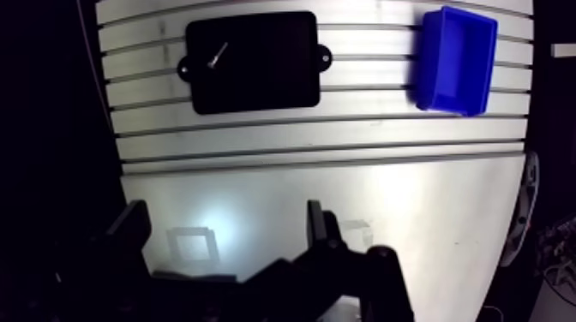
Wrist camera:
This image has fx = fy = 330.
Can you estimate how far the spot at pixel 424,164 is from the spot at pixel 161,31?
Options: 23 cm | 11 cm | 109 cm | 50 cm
50 cm
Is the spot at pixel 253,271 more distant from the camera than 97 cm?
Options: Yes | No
No
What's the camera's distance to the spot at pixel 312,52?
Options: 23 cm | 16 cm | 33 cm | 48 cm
48 cm
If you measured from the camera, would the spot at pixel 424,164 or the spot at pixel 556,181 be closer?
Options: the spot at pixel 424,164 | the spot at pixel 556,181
the spot at pixel 424,164
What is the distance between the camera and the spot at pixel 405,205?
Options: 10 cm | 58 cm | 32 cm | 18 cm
58 cm
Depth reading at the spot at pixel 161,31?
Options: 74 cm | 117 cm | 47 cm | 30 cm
47 cm
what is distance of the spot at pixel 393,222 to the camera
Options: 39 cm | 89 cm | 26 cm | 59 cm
59 cm
